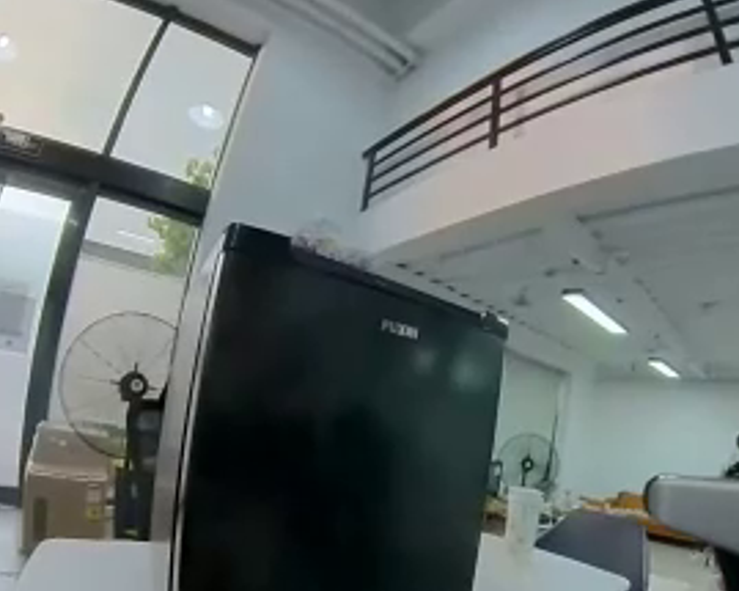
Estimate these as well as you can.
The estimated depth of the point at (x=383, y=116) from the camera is 4.61 m.
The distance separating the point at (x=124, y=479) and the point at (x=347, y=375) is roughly 2.61 m.
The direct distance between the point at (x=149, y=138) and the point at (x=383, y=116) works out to 2.40 m.
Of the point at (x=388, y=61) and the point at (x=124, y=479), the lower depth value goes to the point at (x=124, y=479).
